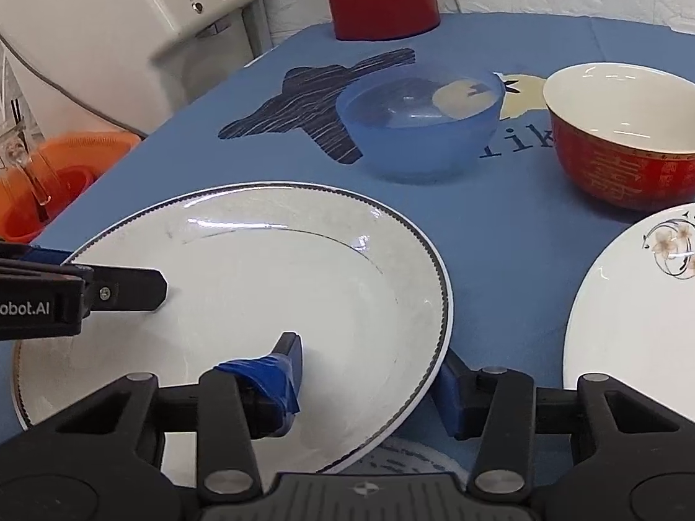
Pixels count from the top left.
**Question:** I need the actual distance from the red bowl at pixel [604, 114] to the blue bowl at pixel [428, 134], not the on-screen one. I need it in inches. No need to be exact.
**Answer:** 5 in.

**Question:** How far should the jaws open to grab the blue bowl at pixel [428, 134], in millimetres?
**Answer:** 89 mm.

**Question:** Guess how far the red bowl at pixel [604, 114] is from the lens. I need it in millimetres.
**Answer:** 252 mm.

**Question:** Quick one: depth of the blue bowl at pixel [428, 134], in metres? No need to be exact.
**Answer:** 0.24 m.

